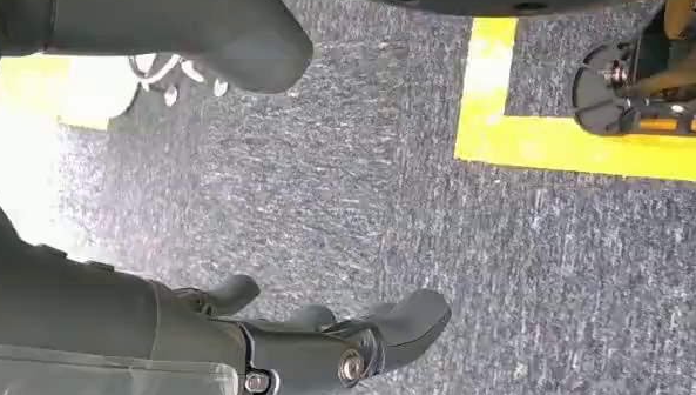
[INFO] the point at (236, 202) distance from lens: 0.75m.
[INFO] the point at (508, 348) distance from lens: 0.50m.
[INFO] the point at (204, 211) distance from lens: 0.80m.
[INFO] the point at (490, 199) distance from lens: 0.51m.
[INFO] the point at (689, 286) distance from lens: 0.41m.
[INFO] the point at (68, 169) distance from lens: 1.13m.
